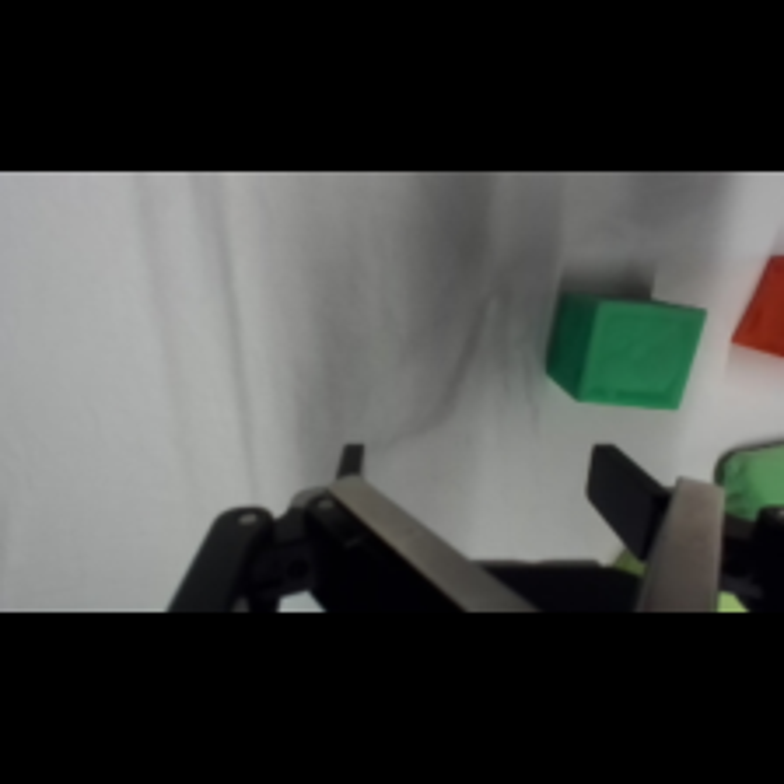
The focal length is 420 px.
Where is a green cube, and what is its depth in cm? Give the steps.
Pixel: (628, 348)
Opposite edges: (617, 402), (630, 298)
Size in pixels = √((630 − 617)² + (402 − 298)²) = 105 px
Actual size ≈ 5.5 cm
Depth = focal length × actual size / size in pixels = 420 × 5.5 / 105 = 22.0 cm
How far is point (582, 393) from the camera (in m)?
0.227
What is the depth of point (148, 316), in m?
0.273
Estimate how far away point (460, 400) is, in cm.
28.3
